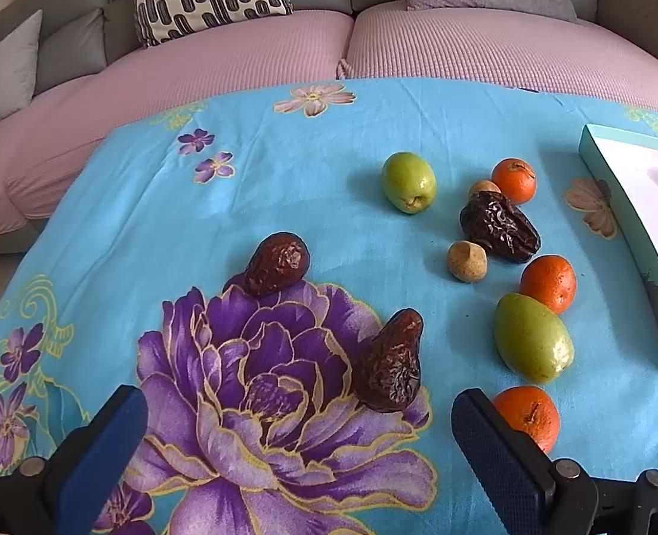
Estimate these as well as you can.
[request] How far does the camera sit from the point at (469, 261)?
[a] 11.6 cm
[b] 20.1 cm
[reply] b
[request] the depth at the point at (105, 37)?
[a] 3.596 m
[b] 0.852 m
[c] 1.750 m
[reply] b
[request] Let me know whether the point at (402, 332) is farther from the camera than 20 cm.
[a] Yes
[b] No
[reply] b
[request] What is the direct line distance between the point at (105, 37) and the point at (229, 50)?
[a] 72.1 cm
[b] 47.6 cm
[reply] a
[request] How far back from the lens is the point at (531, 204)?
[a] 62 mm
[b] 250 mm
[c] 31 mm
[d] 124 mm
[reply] b
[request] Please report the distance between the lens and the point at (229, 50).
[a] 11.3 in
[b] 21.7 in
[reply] b
